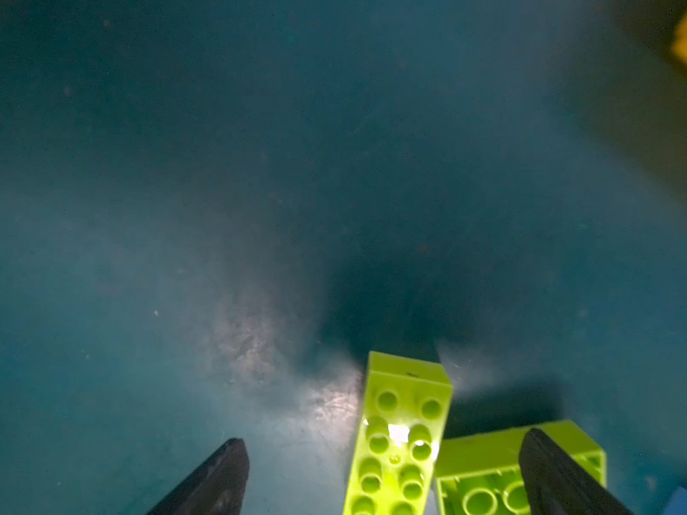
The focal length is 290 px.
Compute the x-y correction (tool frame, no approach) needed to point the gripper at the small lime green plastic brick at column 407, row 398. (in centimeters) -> Aligning the claw with the small lime green plastic brick at column 407, row 398 in the tool frame takes 1.1 cm right and 0.3 cm up.
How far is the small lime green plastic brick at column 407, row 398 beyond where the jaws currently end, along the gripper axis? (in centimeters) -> The remaining forward travel before the fingers are even with the small lime green plastic brick at column 407, row 398 is 1.4 cm.
